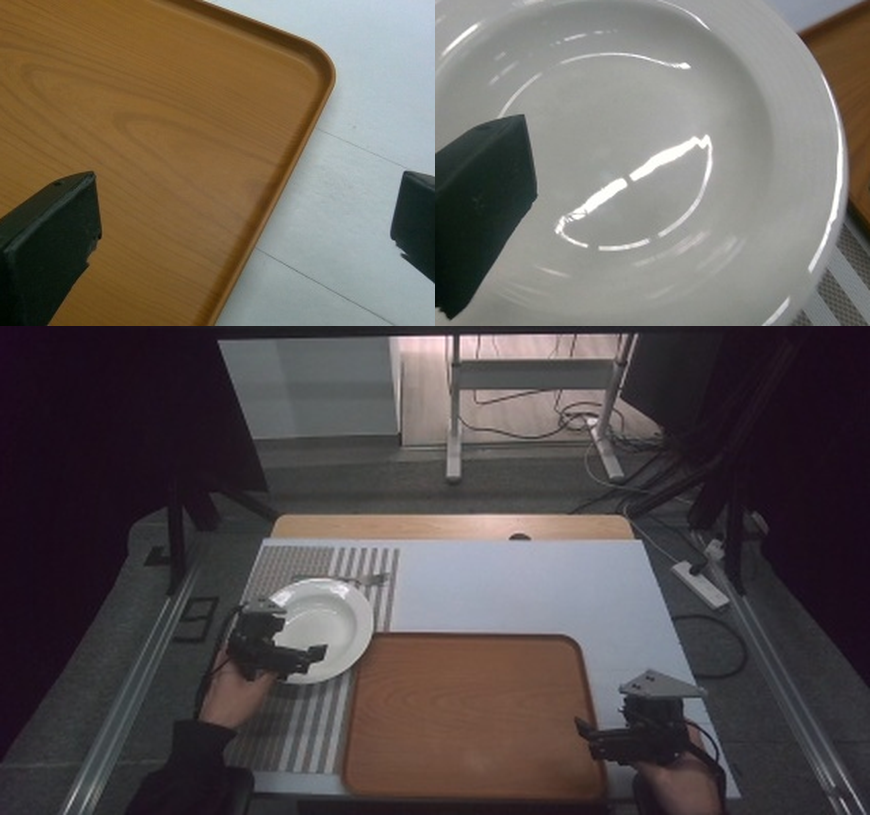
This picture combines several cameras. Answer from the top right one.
i need the depth for the plate at (x=608, y=151)
Roughly is fine. Answer in a sentence.
Relative to the camera, the plate at (x=608, y=151) sits at a depth of 17 centimeters.
What's the camera's distance to the spot at pixel (x=495, y=25)? Roughly is fine. Answer in a sentence.
By my estimate, the spot at pixel (x=495, y=25) is 18 centimeters from the camera.
How far is the plate at (x=608, y=151) away from the spot at pixel (x=641, y=245)? Roughly is fine. Answer in a sentence.
The vector from the plate at (x=608, y=151) to the spot at pixel (x=641, y=245) has a length of 5 centimeters.
distance from the spot at pixel (x=495, y=25) to the spot at pixel (x=688, y=2)? Roughly is fine. Answer in a sentence.
The straight-line distance between the spot at pixel (x=495, y=25) and the spot at pixel (x=688, y=2) is 10 centimeters.
How far is the spot at pixel (x=555, y=156) to the spot at pixel (x=741, y=179)? Roughly is fine. Answer in a sentence.
The estimated distance from the spot at pixel (x=741, y=179) to the spot at pixel (x=555, y=156) is 9 centimeters.
What depth does the camera see the spot at pixel (x=555, y=156) at? Roughly is fine. Answer in a sentence.
The z-distance from the camera to the spot at pixel (x=555, y=156) is 17 centimeters.
Which one is less deep in the scene, the spot at pixel (x=741, y=179) or the spot at pixel (x=688, y=2)? Answer in a sentence.
Of the spot at pixel (x=741, y=179) and the spot at pixel (x=688, y=2), the lower depth value goes to the spot at pixel (x=741, y=179).
